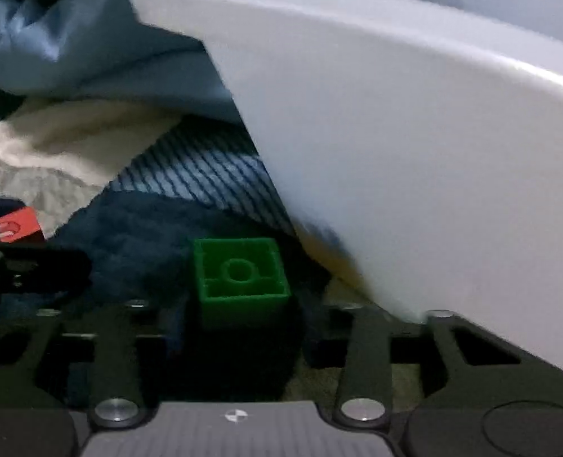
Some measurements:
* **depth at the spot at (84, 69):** 216 millimeters
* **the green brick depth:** 152 millimeters
